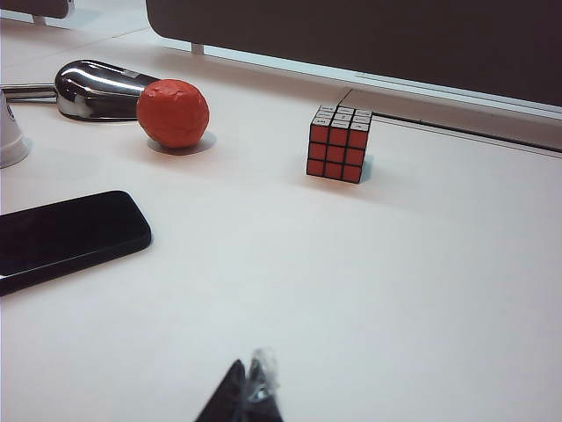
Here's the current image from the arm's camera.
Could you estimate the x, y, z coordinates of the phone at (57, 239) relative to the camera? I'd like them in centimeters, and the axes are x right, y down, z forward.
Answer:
-17.0, 2.2, 29.9
